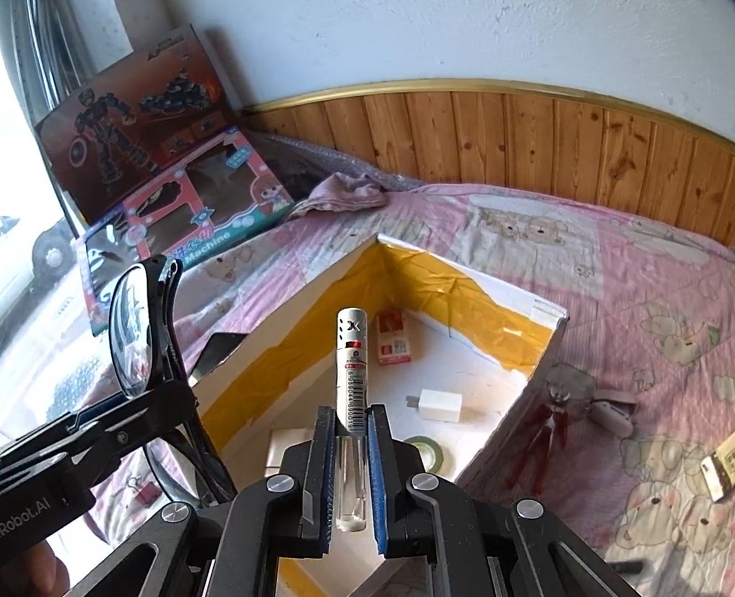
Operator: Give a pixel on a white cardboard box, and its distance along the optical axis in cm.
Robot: (546, 315), 27 centimeters
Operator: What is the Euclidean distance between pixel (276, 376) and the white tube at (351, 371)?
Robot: Approx. 26 centimeters.
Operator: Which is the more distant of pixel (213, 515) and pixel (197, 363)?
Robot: Pixel (197, 363).
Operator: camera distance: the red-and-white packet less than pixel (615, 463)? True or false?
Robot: False.
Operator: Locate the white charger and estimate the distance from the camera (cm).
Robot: (440, 404), 32 centimeters
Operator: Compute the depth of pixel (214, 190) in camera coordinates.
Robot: Approx. 64 centimeters.
